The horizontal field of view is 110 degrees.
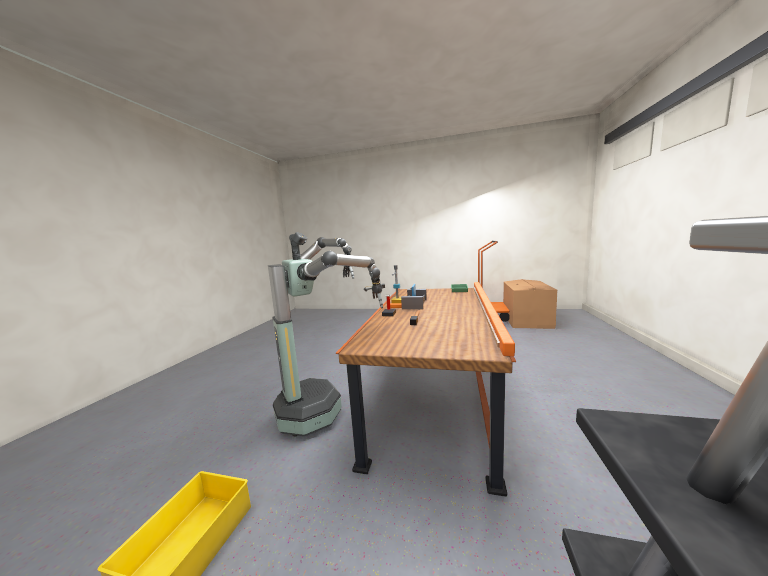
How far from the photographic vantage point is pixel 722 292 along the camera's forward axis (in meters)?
2.448

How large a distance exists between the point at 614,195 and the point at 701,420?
4.938 m

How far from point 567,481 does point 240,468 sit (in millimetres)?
2117

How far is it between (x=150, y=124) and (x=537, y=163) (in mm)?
5805

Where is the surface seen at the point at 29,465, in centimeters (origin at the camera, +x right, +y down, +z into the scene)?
(-265.9, 133.1, 201.9)

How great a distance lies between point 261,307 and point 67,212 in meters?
2.997

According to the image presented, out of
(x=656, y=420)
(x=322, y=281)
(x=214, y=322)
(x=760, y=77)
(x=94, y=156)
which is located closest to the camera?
(x=656, y=420)

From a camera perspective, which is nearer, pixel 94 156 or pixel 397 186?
pixel 94 156

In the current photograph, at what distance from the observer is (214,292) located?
4.296m

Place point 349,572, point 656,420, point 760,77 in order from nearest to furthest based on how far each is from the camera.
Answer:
1. point 656,420
2. point 349,572
3. point 760,77

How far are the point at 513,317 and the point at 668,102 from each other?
117.46 inches

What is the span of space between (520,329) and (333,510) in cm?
360.4

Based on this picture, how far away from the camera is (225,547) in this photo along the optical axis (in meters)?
1.380

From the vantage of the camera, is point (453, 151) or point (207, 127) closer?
point (207, 127)

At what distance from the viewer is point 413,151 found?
5163mm

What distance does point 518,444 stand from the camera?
1.923m

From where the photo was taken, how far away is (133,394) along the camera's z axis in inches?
116.19

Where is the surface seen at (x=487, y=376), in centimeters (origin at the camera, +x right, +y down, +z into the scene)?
(109.9, 94.0, 285.8)

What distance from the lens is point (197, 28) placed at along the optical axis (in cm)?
221.6

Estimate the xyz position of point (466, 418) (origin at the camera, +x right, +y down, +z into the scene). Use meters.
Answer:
(0.683, 1.081, 2.229)

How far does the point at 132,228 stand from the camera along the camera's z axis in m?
3.205

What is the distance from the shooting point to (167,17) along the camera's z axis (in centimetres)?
209.5

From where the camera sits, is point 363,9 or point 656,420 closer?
point 656,420
